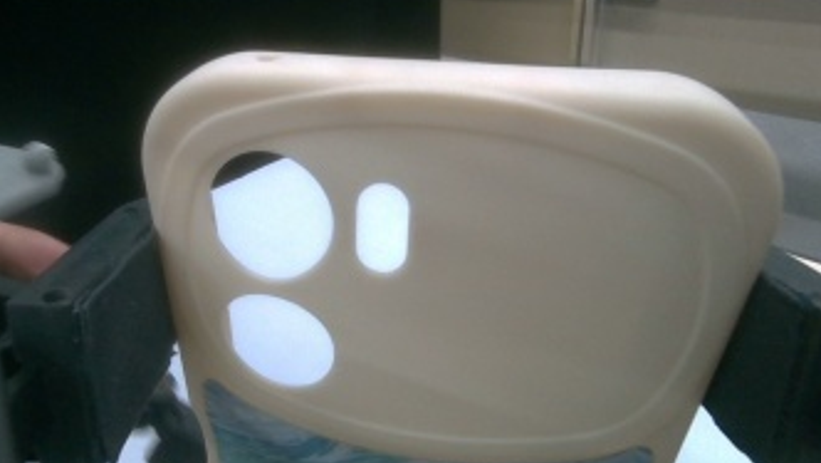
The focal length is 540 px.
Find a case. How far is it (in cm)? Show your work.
Position in the image: (476, 293)
Edge pixels: (166, 264), (760, 264)
Apparent size = 760 - 166 = 594 px
True size ~ 8.2 cm
Depth = focal length * true size / apparent size = 540 * 8.2 / 594 = 7.5 cm
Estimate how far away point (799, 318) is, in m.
0.065
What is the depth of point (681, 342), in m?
0.074
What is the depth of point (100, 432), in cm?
6.7
